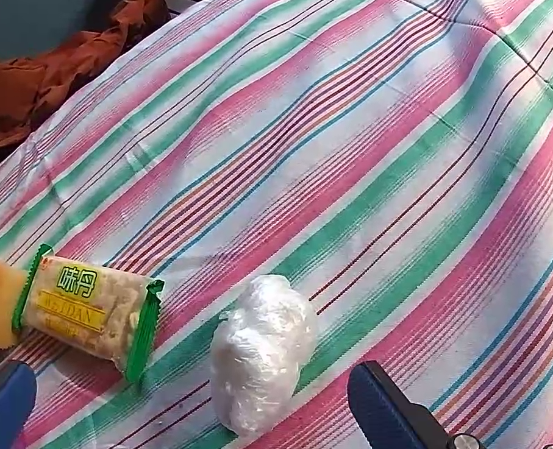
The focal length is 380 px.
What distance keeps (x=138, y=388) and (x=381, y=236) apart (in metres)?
0.148

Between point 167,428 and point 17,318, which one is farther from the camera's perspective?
point 17,318

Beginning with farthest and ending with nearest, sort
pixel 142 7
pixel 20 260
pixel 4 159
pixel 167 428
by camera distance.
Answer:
pixel 142 7, pixel 4 159, pixel 20 260, pixel 167 428

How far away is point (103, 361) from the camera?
187mm

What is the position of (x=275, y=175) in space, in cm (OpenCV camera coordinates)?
(0.0, -2.8, 21.6)

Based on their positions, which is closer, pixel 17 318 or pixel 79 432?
pixel 79 432

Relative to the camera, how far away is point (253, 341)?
140mm

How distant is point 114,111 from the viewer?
11.28 inches

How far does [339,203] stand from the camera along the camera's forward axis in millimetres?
198

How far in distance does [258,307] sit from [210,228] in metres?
0.073

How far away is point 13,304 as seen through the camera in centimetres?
19.8

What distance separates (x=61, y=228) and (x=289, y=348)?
19.5cm

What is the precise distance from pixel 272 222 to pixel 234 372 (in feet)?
0.289

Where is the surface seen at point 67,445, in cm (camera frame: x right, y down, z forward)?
(-11.5, 12.9, 16.4)

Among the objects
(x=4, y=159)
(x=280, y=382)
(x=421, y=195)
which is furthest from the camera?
(x=4, y=159)

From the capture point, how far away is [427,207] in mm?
185

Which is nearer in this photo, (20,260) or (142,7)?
(20,260)

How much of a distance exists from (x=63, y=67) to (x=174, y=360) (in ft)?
1.320

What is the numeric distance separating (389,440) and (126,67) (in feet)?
1.154

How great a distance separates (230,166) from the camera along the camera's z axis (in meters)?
0.227

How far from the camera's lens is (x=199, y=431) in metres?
0.158

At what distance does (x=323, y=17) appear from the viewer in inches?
10.90

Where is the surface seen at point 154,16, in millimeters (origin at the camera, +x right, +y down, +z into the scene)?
(-157, -304, 458)
